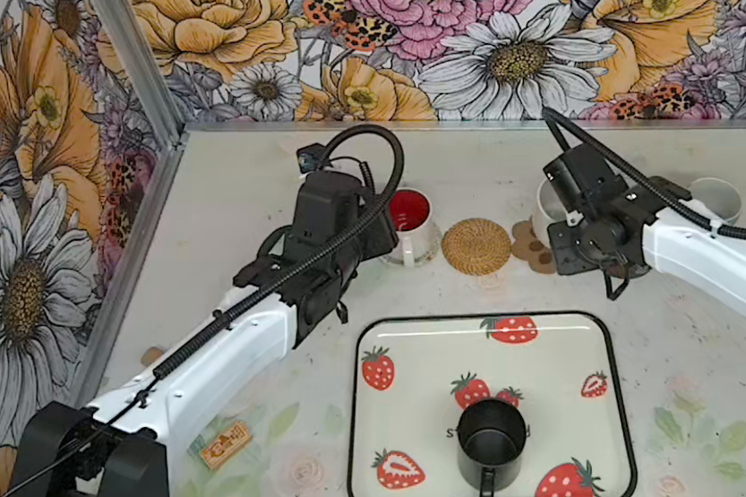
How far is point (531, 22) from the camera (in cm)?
112.5
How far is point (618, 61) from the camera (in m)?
1.188
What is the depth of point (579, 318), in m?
0.974
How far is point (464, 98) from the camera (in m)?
1.247
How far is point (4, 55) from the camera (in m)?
0.835
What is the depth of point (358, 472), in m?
0.844
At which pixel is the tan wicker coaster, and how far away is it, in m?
(477, 247), 1.070 m
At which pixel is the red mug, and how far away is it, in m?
(415, 228), 0.992 m
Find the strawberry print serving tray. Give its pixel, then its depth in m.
(414, 375), 0.931 m
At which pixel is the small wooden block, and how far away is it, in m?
(225, 436), 0.863 m
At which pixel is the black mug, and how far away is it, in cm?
(491, 434), 86.7 cm
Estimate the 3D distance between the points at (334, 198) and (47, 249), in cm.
51.2
